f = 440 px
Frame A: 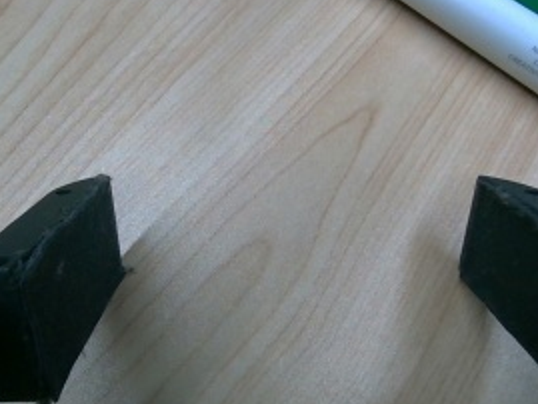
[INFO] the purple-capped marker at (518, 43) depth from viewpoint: 11.6 cm
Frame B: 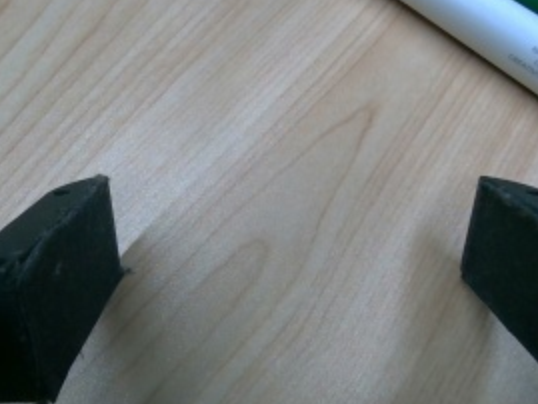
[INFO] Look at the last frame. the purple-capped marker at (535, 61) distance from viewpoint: 11.4 cm
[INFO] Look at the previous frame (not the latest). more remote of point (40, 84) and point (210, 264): point (40, 84)
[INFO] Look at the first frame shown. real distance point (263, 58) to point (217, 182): 4.2 cm
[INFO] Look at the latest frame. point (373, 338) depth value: 9.3 cm
